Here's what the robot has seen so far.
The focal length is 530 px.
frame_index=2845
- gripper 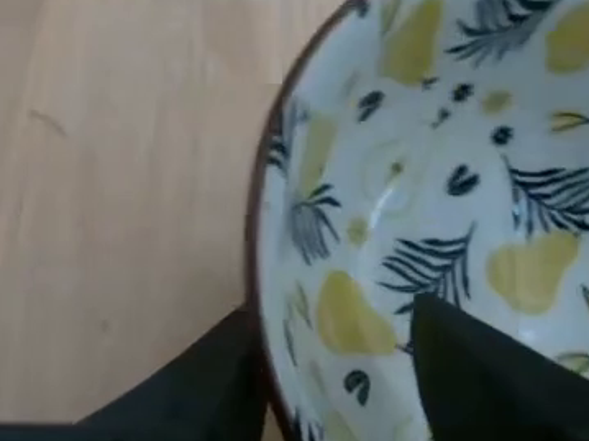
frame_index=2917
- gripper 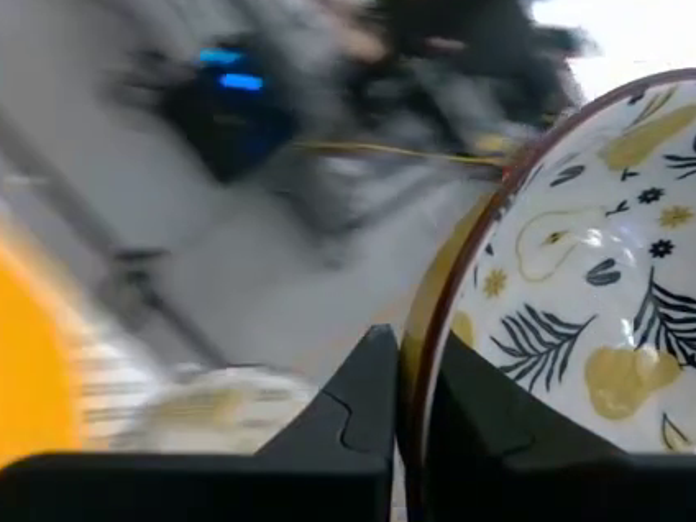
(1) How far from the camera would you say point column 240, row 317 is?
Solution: roughly 2.082 m
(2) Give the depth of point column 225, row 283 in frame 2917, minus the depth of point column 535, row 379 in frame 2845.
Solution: 2.039 m
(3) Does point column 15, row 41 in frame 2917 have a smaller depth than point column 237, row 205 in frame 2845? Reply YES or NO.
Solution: NO
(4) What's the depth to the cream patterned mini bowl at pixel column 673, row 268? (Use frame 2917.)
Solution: roughly 0.147 m
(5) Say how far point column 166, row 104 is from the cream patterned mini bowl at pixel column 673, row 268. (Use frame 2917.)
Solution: roughly 2.349 m
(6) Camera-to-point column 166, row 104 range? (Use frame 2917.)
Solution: roughly 2.229 m
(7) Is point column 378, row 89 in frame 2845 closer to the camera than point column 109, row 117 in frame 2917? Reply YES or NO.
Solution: YES
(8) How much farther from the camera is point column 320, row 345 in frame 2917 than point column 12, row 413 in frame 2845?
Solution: 2.384 m
